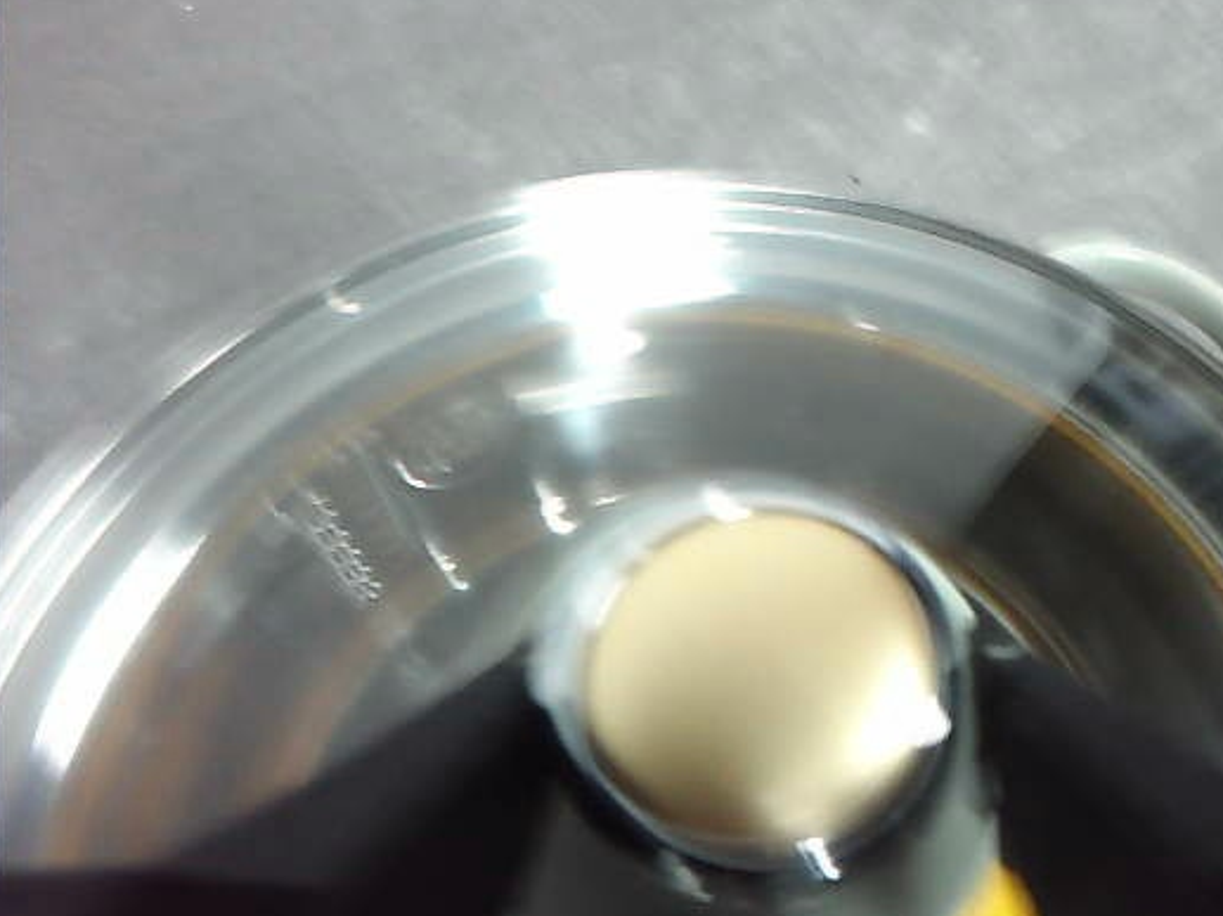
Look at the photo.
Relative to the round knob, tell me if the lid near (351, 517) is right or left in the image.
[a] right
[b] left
[b]
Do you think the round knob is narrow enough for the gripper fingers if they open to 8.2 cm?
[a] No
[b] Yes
[b]
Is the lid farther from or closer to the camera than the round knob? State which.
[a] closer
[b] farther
[b]
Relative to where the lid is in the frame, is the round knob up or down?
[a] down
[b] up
[a]
